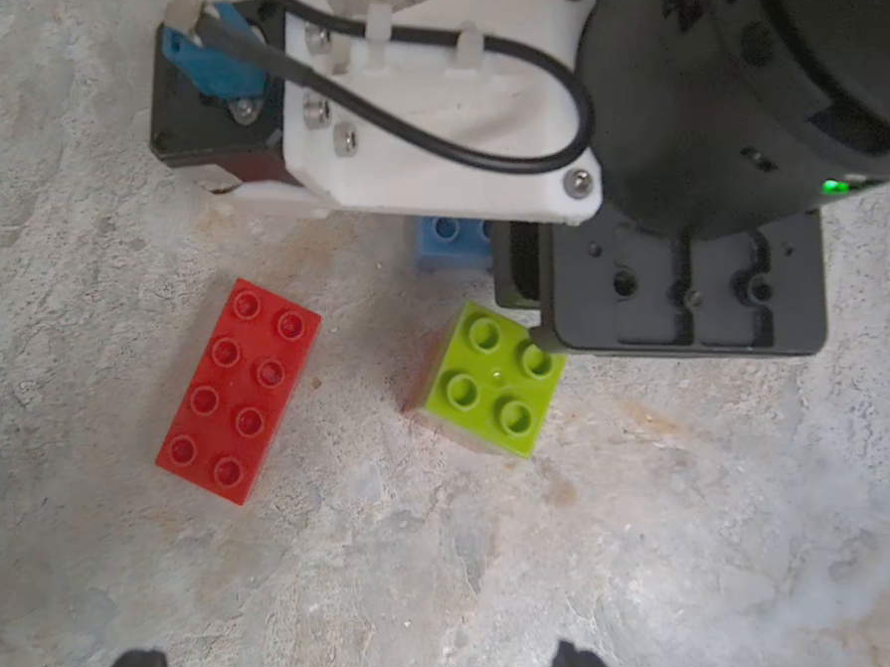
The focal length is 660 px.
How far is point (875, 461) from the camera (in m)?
0.241
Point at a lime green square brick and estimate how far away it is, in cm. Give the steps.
Position in the image: (485, 393)
Edges: (465, 442), (520, 325)
Size in pixels = √((520 - 465)² + (442 - 325)²) = 129 px
Actual size ≈ 3.7 cm
Depth = focal length × actual size / size in pixels = 660 × 3.7 / 129 = 18.9 cm
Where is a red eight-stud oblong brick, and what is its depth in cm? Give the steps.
Position in the image: (241, 388)
Edges: (195, 371), (284, 411)
Size in pixels = √((284 - 195)² + (411 - 371)²) = 98 px
Actual size ≈ 3.1 cm
Depth = focal length × actual size / size in pixels = 660 × 3.1 / 98 = 20.9 cm
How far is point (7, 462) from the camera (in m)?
0.225
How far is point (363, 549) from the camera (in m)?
0.226
